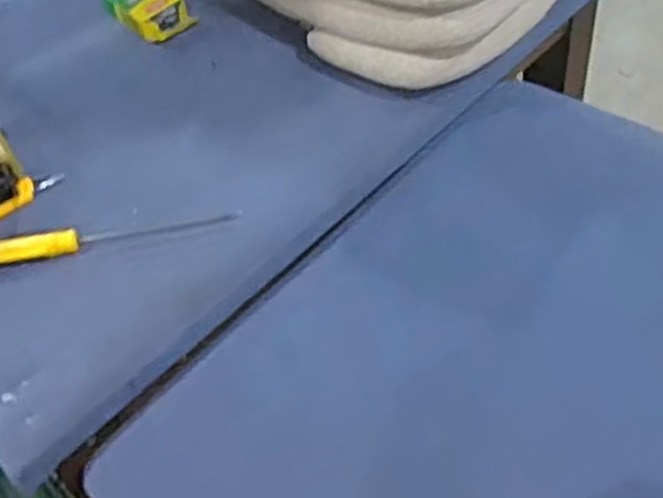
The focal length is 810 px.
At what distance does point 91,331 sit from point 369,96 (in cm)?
43.1

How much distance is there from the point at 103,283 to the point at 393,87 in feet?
1.39

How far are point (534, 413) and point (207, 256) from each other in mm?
379

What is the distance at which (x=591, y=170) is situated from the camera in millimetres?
930

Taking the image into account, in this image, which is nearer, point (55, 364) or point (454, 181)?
point (55, 364)

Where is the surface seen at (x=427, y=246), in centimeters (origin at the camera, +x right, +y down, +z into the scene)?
(10.6, -0.5, 91.5)

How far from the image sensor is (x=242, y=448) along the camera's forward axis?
2.739ft

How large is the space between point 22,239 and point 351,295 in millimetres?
371

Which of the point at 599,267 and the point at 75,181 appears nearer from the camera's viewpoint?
the point at 599,267

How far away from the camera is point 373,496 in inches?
32.15

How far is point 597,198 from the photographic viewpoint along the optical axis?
0.92 m

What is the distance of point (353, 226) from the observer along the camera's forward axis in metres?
0.93

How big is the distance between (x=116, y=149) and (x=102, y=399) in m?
0.34

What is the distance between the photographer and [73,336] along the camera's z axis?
2.848ft

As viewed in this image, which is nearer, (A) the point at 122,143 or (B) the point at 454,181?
(B) the point at 454,181

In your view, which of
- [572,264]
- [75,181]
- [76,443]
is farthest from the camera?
[75,181]

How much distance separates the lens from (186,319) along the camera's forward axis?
886 mm

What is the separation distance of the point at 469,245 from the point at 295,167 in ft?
0.73

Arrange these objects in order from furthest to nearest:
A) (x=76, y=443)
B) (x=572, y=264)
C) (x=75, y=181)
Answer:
(x=75, y=181) → (x=572, y=264) → (x=76, y=443)

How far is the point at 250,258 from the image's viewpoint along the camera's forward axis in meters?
0.92

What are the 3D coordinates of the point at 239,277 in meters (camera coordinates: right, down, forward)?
(-0.101, 0.028, 0.908)

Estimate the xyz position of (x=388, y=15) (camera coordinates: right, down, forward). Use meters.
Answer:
(0.070, -0.287, 0.972)

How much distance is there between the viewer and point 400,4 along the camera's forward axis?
94.9 cm
